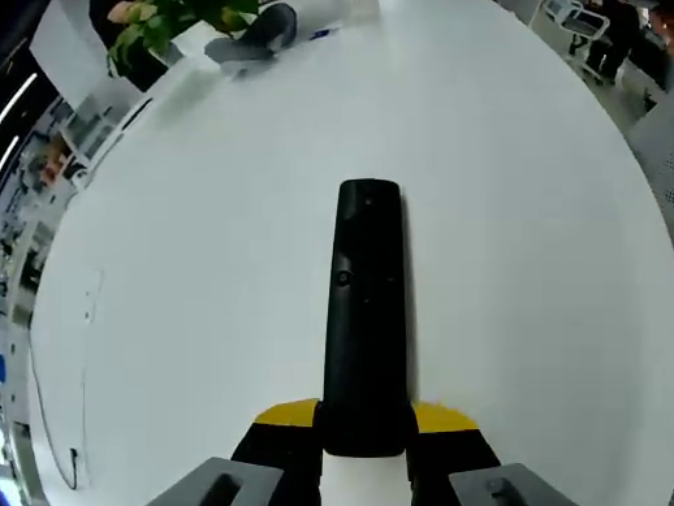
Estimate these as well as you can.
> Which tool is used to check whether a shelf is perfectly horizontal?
A spirit level
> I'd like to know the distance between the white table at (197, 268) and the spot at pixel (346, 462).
17.3 cm
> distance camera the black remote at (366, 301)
12.4 cm
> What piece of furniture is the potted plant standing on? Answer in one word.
Table
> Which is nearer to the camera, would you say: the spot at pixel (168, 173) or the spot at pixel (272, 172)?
the spot at pixel (272, 172)
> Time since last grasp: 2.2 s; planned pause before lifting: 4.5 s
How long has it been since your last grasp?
It has been 2.2 s since my last grasp.
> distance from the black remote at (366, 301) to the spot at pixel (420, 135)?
14.3 cm
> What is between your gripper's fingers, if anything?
One end of a long black object that looks like a remote is between my yellow-tipped fingers.
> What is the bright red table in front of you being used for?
The table in front of you is white, not red.
